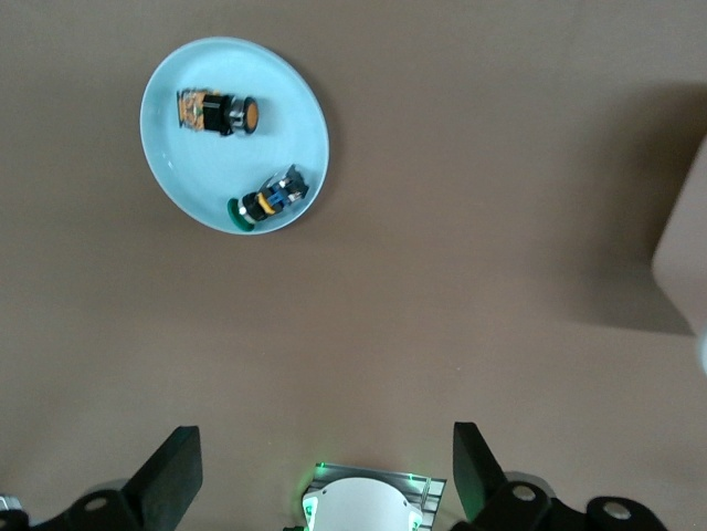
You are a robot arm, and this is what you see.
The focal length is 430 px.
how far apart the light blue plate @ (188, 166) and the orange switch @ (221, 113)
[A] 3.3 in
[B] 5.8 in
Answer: A
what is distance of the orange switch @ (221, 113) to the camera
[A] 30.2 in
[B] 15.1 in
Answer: B
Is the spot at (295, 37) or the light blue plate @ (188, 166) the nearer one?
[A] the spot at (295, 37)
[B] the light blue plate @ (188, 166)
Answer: A
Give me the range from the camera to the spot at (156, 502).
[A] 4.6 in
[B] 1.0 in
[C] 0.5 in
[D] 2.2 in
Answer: A
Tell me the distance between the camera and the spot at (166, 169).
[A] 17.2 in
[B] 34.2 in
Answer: A
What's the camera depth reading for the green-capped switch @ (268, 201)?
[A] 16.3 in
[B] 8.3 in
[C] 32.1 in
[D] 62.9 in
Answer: A
